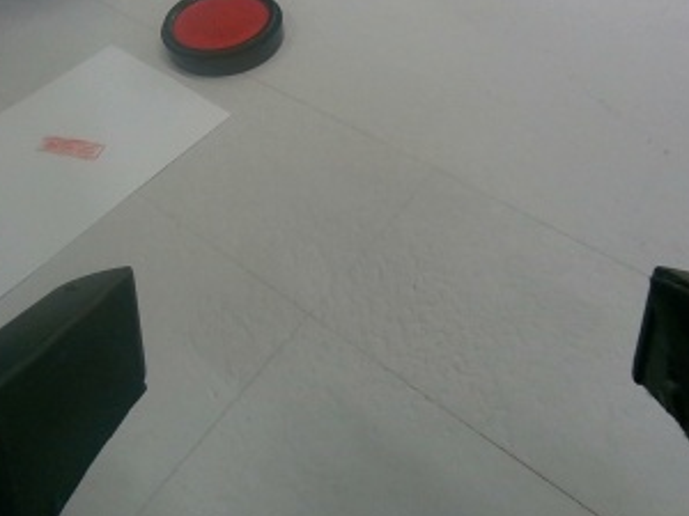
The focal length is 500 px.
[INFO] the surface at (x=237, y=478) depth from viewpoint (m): 0.166
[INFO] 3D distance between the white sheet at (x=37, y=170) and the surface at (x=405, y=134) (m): 0.182
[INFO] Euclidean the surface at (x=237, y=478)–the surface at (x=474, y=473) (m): 0.078
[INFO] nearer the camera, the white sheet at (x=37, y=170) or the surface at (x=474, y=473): surface at (x=474, y=473)
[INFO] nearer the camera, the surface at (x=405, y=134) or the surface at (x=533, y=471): surface at (x=533, y=471)
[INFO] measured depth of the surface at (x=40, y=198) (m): 0.234
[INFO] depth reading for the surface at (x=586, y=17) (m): 0.288
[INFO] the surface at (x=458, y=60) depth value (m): 0.272
